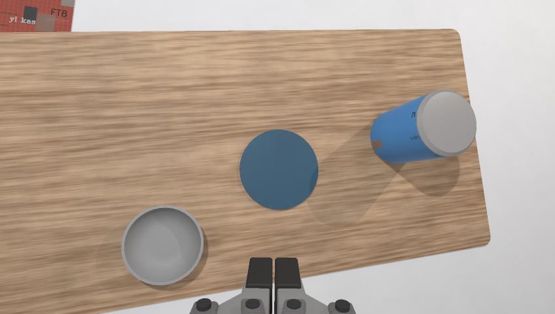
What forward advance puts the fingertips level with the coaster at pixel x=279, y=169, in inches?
~11.1 inches
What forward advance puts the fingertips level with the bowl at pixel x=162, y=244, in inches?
~9.1 inches
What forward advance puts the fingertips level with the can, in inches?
~8.5 inches
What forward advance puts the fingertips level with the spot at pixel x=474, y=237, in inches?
~12.4 inches
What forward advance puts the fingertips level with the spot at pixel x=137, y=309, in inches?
~8.4 inches
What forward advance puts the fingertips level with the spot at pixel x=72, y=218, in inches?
~8.8 inches
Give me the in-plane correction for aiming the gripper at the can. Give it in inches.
6.2 inches right / 1.8 inches up
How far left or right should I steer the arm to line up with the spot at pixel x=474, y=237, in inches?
11.2 inches right
